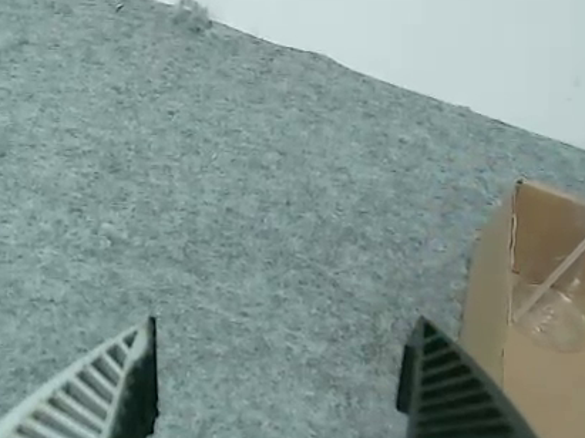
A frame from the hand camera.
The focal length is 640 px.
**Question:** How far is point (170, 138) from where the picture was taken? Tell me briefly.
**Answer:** Roughly 38.2 centimetres.

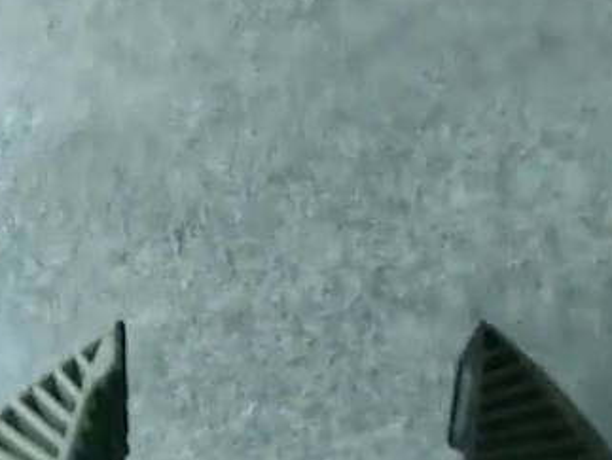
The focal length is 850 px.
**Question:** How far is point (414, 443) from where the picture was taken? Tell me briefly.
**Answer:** Roughly 23.6 centimetres.

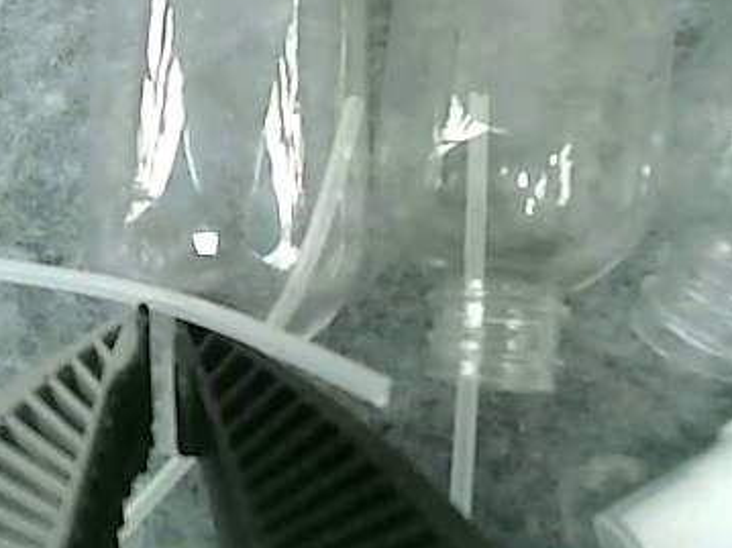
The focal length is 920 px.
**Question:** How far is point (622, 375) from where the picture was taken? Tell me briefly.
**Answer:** Roughly 16.1 centimetres.

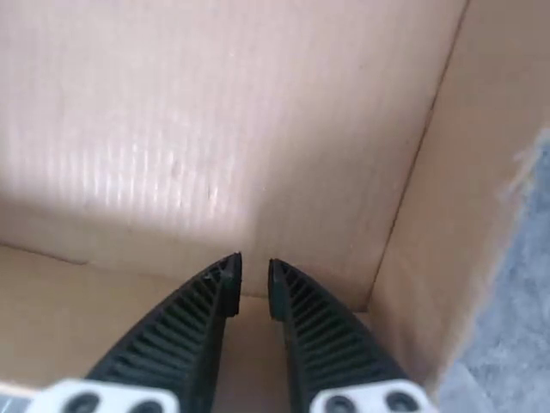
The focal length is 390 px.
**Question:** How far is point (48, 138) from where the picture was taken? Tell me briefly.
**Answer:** Roughly 13.4 centimetres.

